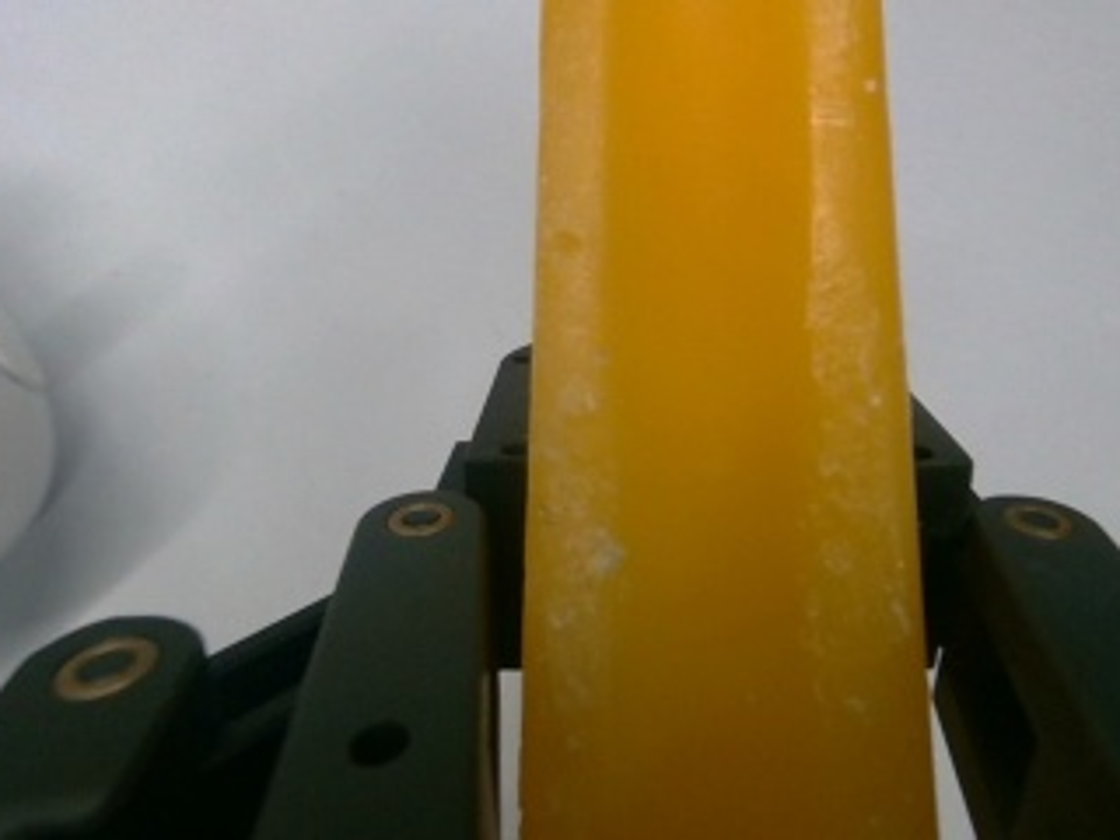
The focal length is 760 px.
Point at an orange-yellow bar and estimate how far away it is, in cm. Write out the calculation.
Pixel: (726, 673)
Edge pixels: (533, 420), (908, 420)
Size in the image = 908 - 533 = 375 px
Actual size ~ 3.7 cm
Depth = focal length * actual size / size in the image = 760 * 3.7 / 375 = 7.5 cm
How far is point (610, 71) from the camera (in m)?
0.081
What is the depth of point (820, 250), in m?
0.077
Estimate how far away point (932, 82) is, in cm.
24.1
